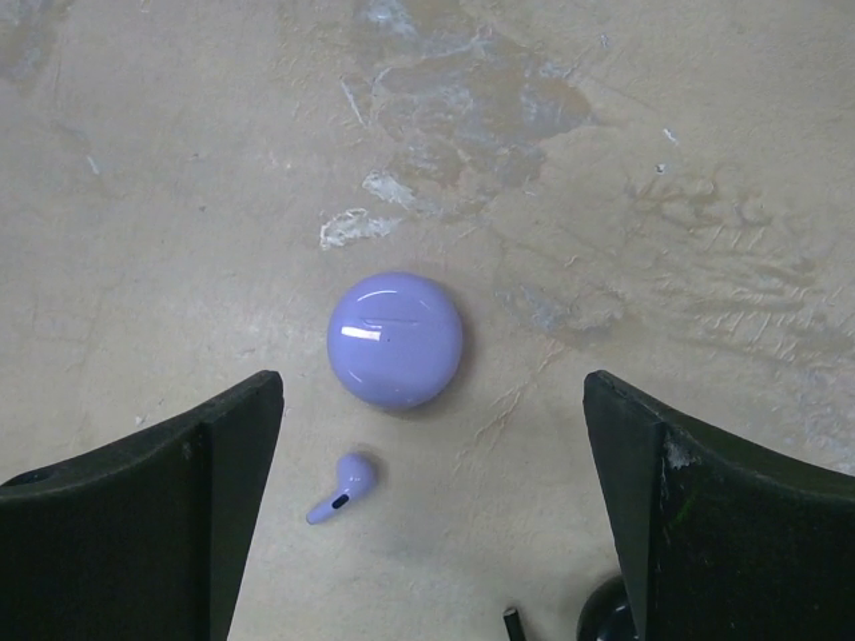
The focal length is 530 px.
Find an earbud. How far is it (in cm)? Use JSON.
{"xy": [354, 470], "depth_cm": 19.3}
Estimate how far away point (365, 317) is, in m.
0.186
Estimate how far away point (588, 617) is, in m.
0.181
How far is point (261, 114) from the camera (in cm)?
21.3
